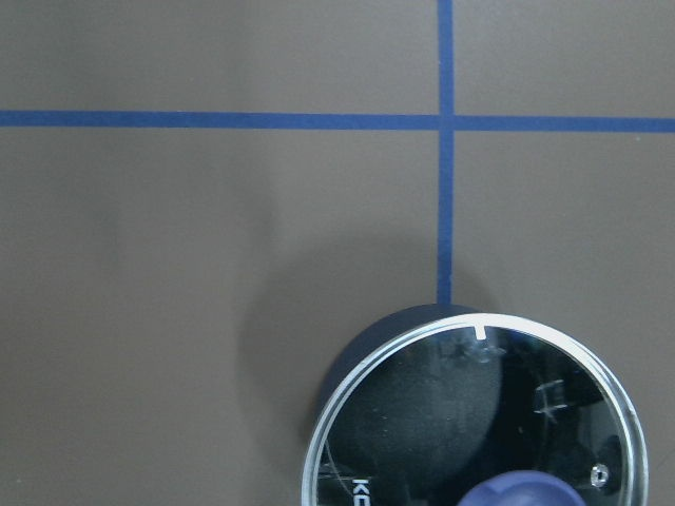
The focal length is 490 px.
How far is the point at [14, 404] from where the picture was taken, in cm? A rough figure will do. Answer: Around 31cm.
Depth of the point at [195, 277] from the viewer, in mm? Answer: Roughly 315mm from the viewpoint.
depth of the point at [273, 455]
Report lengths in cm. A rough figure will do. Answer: The camera is 32cm from the point at [273, 455].
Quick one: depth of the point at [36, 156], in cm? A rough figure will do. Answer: Its depth is about 31cm.
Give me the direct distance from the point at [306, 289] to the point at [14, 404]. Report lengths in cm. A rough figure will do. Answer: Best guess: 20cm.
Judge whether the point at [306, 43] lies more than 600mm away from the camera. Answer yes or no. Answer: No
